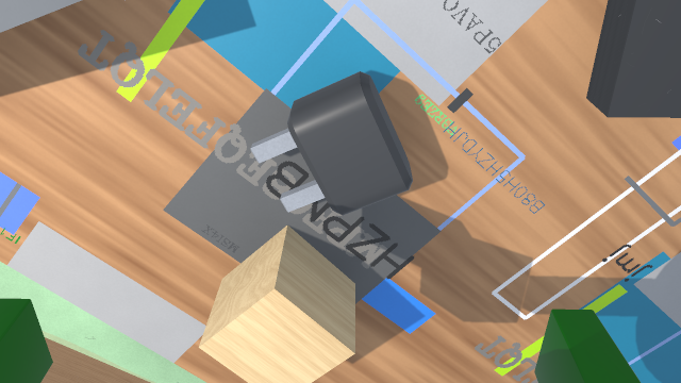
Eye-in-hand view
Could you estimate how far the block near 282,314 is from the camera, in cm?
Maybe 19.0cm.
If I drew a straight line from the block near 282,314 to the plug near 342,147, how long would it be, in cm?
About 6.2cm, straight-line.
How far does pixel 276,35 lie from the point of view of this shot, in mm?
184mm or so.
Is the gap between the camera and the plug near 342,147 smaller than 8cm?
No.
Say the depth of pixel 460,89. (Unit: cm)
About 19.1cm.
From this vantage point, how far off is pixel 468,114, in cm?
Estimated at 19.5cm.
